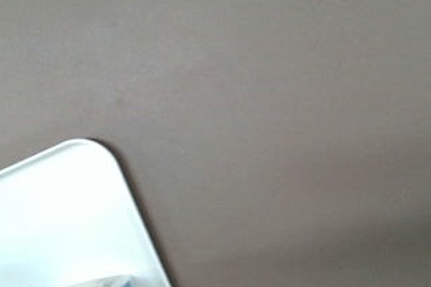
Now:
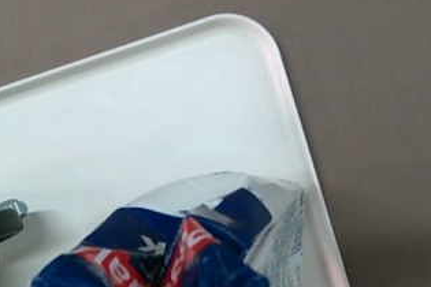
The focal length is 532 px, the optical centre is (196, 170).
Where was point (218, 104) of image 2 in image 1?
[83, 203]
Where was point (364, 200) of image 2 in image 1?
[196, 266]
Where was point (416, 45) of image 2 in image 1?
[220, 150]
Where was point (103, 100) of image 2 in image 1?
[4, 204]
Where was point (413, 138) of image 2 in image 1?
[226, 220]
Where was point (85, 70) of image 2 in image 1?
out of view
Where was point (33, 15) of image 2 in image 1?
out of view
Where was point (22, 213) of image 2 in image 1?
out of view
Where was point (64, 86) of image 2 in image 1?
out of view
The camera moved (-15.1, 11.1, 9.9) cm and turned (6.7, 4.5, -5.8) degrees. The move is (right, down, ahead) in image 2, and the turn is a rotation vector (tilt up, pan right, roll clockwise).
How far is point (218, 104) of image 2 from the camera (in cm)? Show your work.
Match in image 1: (83, 203)
Lens distortion: small
Without the rotation = (83, 203) rotated by (-6.7, -4.5, 5.8) degrees = (31, 253)
Parallax in x = 31 - 218 = -187 px
Pixels from centre = 31 - 196 = -165 px
Depth = (focal length * move right - pixels from centre * move ahead) / parallax = (532 * (-15.1) - (-165) * 9.9) / (-187) = (-8033.2 - (-1633.5)) / (-187) = -6399.7 / (-187) = 34.2 cm
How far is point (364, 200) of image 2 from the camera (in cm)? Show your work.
Match in image 1: (196, 266)
Lens distortion: small
Without the rotation = (196, 266) rotated by (-6.7, -4.5, 5.8) degrees = (140, 330)
Parallax in x = 140 - 364 = -224 px
Pixels from centre = 140 - 196 = -56 px
Depth = (focal length * move right - pixels from centre * move ahead) / parallax = (532 * (-15.1) - (-56) * 9.9) / (-224) = (-8033.2 - (-554.4)) / (-224) = -7478.8 / (-224) = 33.4 cm
